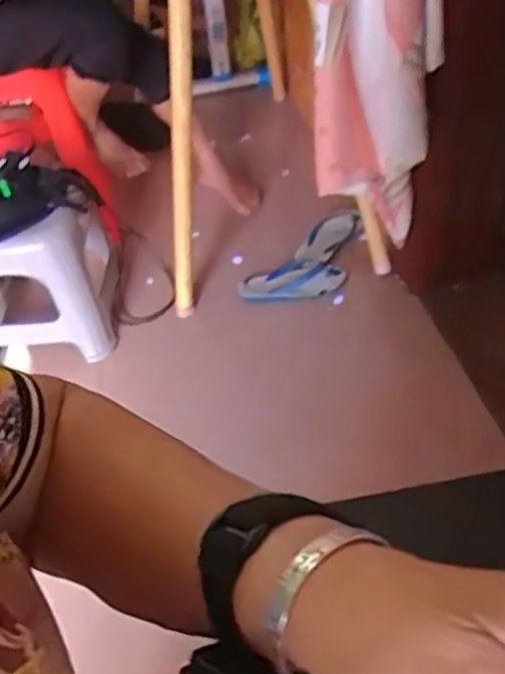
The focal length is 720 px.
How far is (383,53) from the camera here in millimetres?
1130

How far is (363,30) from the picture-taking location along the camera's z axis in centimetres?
112.0

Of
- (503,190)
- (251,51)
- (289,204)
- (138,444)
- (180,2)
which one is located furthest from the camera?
(251,51)

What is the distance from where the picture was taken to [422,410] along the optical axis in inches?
58.93

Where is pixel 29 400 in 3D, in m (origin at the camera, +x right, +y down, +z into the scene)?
(-0.103, 0.029, 0.331)

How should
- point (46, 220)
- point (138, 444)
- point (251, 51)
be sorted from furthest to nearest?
point (251, 51)
point (46, 220)
point (138, 444)

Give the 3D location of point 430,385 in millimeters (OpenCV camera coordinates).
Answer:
(366, 99, 1496)

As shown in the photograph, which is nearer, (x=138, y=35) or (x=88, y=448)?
(x=88, y=448)

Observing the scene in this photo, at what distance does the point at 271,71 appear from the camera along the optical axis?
7.085ft

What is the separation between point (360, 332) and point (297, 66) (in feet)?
3.13

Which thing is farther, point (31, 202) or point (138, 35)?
point (138, 35)

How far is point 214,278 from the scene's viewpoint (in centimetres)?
166.3

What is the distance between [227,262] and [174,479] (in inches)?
54.82

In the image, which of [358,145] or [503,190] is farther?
[503,190]

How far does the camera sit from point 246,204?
1.81 meters

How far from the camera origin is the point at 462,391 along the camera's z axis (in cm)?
147.9

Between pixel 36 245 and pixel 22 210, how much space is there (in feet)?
0.24

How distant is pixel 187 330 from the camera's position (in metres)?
1.62

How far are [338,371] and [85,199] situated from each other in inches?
25.13

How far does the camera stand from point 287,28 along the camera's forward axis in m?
2.04

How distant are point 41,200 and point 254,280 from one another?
505 millimetres

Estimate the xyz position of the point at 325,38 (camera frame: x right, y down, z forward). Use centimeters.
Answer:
(11.9, -48.4, 116.9)

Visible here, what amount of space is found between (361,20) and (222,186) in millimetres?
758
